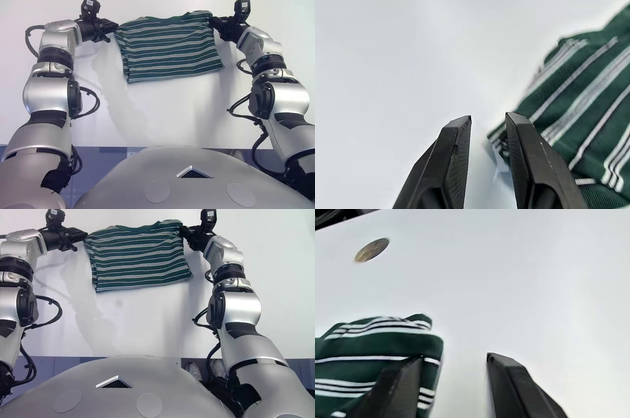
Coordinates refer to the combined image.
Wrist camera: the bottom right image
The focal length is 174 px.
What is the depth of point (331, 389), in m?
0.115
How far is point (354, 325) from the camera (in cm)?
14.2
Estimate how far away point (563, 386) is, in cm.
9.3
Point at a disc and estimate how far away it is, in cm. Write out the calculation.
Position in the image: (371, 249)
Endpoints: (355, 261), (388, 239)
Span in pixels = sqrt((388 - 355)**2 + (261 - 239)**2) = 40 px
Physical span ~ 5.5 cm
Distance = focal length * physical span / span in pixels = 174 * 5.5 / 40 = 23.9 cm
